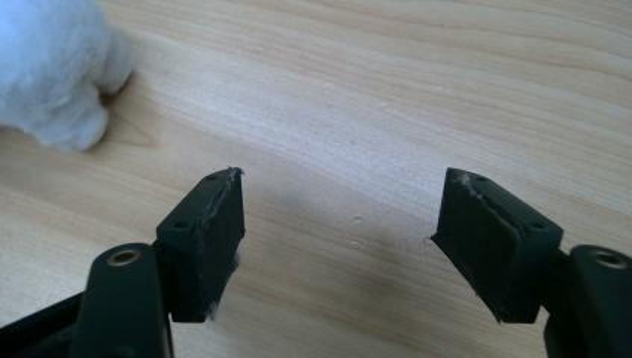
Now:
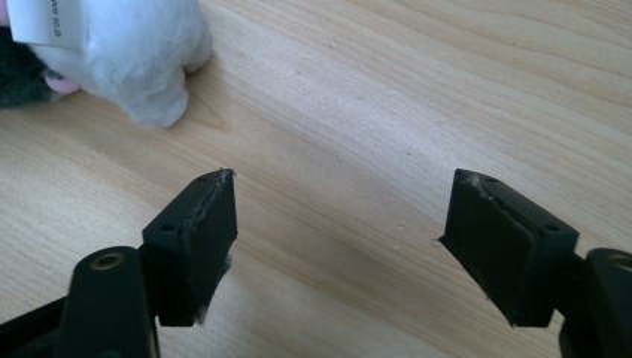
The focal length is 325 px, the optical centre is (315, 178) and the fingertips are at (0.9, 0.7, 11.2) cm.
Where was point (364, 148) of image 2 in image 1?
[305, 144]
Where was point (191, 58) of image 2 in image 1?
[102, 73]
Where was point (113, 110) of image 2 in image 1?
[22, 141]
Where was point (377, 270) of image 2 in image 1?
[338, 272]
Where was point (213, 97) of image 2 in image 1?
[140, 116]
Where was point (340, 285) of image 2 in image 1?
[298, 295]
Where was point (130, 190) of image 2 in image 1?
[50, 224]
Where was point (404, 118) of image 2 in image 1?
[343, 108]
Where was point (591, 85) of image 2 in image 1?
[525, 52]
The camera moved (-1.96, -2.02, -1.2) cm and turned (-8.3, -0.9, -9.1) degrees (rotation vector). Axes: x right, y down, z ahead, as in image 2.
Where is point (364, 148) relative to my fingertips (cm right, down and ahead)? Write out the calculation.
Match in image 1: (305, 144)
Lens distortion: small
Corrected for the turn = (305, 144) rotated by (8.3, 0.9, 9.1) degrees = (319, 95)
Shift in y = 95 - 148 = -53 px
Pixels from centre = 95 - 178 = -83 px
Depth = (focal length * move down - pixels from centre * move ahead) / shift = (325 * (-2.02) - (-83) * (-1.2)) / (-53) = (-656.5 - 99.6) / (-53) = -756.1 / (-53) = 14.3 cm
Right of the camera = (x - centre x) * depth / focal length = (364 - 315) * 14.3 / 325 = 2.2 cm
Down from the camera = (y - centre y) * depth / focal length = (148 - 178) * 14.3 / 325 = -1.3 cm
Offset = (right, down, depth) - fingertips = (2.2, -1.3, 14.3) - (0.9, 0.7, 11.2) = (1.3, -2.0, 3.1) cm
Would closing now pinch that exact spot? no
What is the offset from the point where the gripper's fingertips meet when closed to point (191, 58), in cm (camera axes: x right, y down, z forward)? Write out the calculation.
Match in image 1: (102, 73)
Lens distortion: small
Corrected for the turn = (102, 73) rotated by (8.3, 0.9, 9.1) degrees = (119, -15)
Shift in y = -15 - 58 = -73 px
Pixels from centre = -15 - 178 = -193 px
Depth = (focal length * move down - pixels from centre * move ahead) / shift = (325 * (-2.02) - (-193) * (-1.2)) / (-73) = (-656.5 - 231.6) / (-73) = -888.1 / (-73) = 12.2 cm
Right of the camera = (x - centre x) * depth / focal length = (191 - 315) * 12.2 / 325 = -4.7 cm
Down from the camera = (y - centre y) * depth / focal length = (58 - 178) * 12.2 / 325 = -4.5 cm
Offset = (right, down, depth) - fingertips = (-4.7, -4.5, 12.2) - (0.9, 0.7, 11.2) = (-5.6, -5.2, 1.0) cm
Would closing now pinch that exact spot? no
